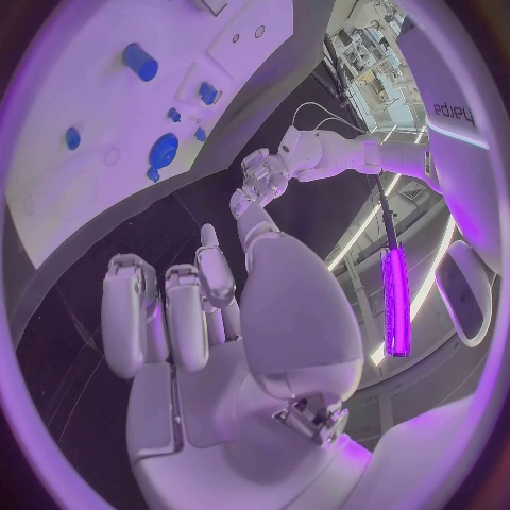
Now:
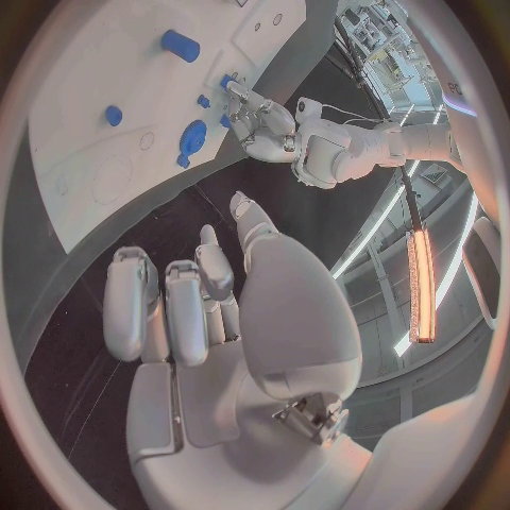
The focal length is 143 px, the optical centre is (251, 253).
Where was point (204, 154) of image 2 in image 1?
[177, 167]
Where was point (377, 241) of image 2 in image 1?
[354, 254]
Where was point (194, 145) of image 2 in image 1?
[165, 158]
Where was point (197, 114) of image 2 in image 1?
[167, 127]
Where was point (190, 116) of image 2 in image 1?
[160, 130]
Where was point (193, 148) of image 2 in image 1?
[164, 161]
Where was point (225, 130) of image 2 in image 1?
[200, 143]
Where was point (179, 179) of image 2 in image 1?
[149, 191]
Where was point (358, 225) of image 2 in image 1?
[335, 239]
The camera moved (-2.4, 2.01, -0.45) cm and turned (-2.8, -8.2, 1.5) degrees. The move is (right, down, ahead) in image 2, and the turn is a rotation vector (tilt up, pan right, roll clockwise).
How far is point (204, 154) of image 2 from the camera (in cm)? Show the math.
In image 1: (177, 167)
Lens distortion: too large to triangulate
Estimated depth: about 32.7 cm
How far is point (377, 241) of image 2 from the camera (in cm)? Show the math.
In image 1: (354, 254)
Lens distortion: too large to triangulate
Estimated depth: about 227.7 cm
